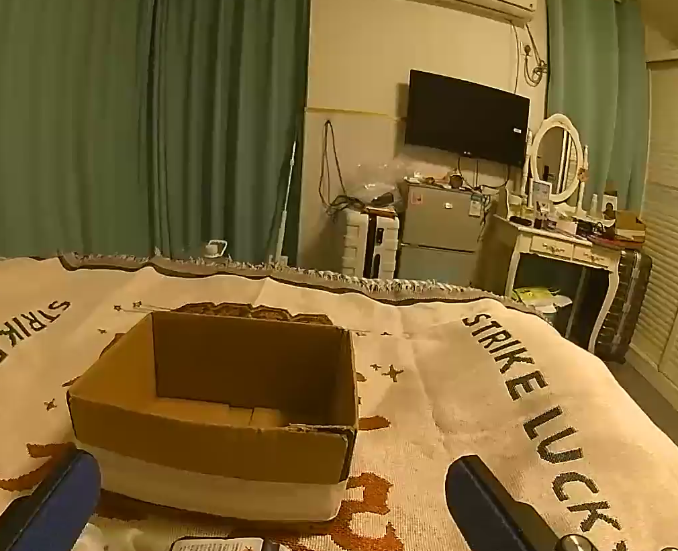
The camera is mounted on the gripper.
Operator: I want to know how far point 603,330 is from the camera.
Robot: ~2.07m
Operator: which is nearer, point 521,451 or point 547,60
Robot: point 521,451
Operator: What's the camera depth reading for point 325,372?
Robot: ~0.43m
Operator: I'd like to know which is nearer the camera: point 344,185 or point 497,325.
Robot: point 497,325
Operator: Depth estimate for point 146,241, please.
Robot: ~2.26m
